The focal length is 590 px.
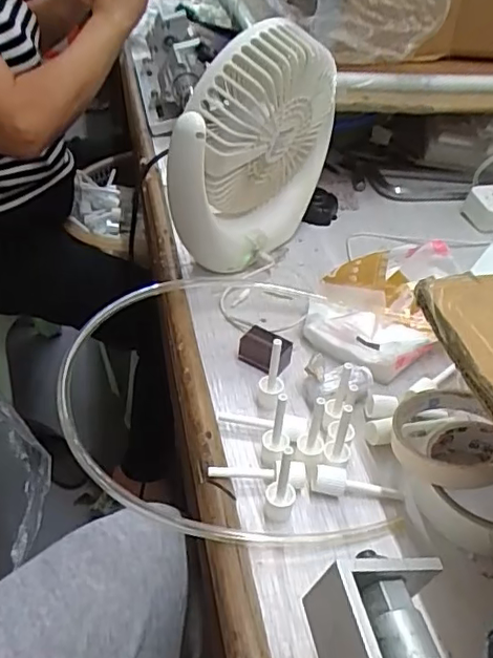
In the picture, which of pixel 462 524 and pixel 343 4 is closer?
pixel 462 524

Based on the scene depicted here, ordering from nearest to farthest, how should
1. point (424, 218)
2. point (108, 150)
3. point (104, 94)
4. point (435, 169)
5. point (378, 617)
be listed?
1. point (378, 617)
2. point (424, 218)
3. point (435, 169)
4. point (108, 150)
5. point (104, 94)

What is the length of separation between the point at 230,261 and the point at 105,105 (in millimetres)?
2078

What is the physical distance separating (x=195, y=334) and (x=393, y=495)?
0.219m

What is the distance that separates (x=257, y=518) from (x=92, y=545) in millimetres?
122

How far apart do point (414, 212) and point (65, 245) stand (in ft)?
1.715

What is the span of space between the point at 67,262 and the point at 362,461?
623 millimetres

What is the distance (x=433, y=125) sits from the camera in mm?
818

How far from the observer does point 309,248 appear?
0.632 m

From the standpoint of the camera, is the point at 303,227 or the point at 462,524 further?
the point at 303,227

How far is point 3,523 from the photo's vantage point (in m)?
0.942

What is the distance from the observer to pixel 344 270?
520mm

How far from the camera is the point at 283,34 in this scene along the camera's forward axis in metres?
0.487

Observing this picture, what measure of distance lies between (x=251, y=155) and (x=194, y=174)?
5.2cm

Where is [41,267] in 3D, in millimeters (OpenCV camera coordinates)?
(-305, -92, 883)

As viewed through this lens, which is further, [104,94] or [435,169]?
[104,94]

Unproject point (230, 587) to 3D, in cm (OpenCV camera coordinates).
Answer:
(-0.9, 14.9, 33.8)

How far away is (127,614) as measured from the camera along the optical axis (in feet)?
1.259

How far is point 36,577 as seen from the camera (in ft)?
1.306

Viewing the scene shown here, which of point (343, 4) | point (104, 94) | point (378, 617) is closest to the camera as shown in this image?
point (378, 617)

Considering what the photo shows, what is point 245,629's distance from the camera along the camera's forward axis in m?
0.318

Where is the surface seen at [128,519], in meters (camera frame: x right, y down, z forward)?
(-0.085, 0.138, 0.425)

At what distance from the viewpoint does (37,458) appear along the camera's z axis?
832 mm
